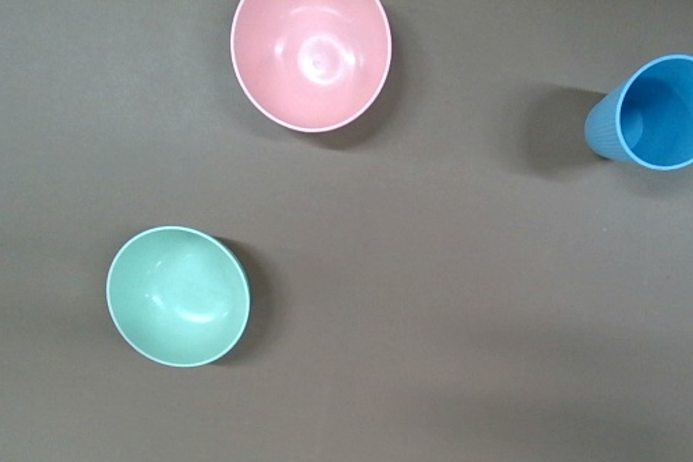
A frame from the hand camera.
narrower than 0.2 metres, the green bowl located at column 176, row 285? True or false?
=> True.
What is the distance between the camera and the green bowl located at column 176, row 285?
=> 54.1 centimetres.
